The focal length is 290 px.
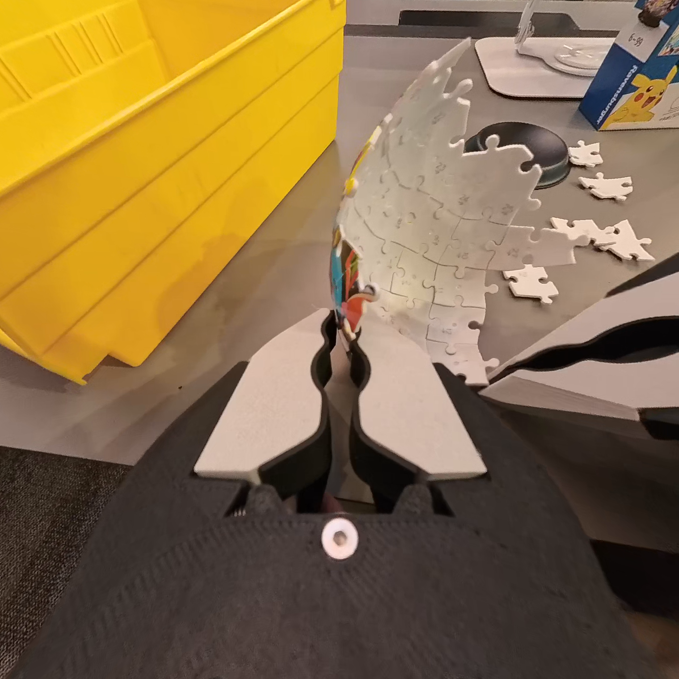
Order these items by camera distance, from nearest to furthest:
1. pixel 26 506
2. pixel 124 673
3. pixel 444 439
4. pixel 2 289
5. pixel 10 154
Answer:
pixel 124 673
pixel 444 439
pixel 2 289
pixel 10 154
pixel 26 506

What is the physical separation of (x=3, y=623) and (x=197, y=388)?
99.8 cm

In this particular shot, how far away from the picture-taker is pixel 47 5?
21.0 centimetres

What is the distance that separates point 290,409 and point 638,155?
373 mm

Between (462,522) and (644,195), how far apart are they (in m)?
0.31

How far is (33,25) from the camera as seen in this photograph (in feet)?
0.68

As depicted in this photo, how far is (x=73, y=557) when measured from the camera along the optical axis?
69.4cm

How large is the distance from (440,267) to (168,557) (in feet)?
0.53

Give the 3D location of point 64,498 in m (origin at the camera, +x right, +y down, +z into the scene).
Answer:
(-0.704, 0.408, 0.756)

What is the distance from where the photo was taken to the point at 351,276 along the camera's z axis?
89 mm

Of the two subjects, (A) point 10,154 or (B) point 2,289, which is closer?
(B) point 2,289

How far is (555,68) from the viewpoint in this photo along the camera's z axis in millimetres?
331

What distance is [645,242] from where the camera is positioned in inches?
7.74

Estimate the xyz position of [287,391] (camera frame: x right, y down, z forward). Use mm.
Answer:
(-15, 15, 83)

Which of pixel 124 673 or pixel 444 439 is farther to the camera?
pixel 444 439

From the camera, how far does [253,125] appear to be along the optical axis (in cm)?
16.6

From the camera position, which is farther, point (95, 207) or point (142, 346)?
point (142, 346)

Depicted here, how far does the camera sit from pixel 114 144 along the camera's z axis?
0.340ft

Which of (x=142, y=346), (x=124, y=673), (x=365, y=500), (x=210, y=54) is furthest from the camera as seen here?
(x=210, y=54)

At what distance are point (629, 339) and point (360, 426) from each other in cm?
11.5

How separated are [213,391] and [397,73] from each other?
17.14 inches

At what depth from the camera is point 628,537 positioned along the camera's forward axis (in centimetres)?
12.1

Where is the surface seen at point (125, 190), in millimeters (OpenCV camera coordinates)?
(-84, -59, 115)
